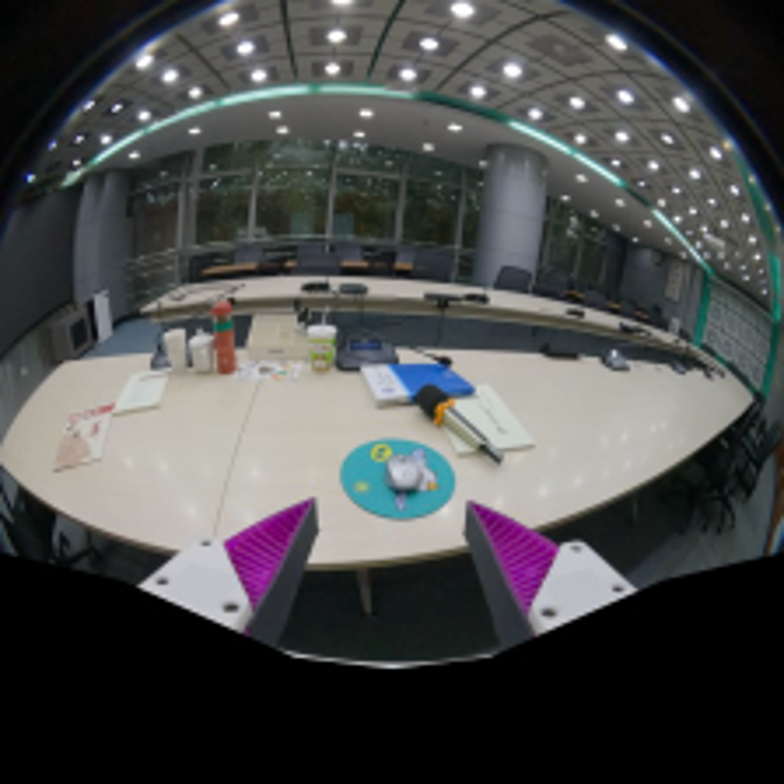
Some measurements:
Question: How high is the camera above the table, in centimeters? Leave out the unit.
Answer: 41.8

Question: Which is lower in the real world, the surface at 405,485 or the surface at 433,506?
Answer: surface at 433,506

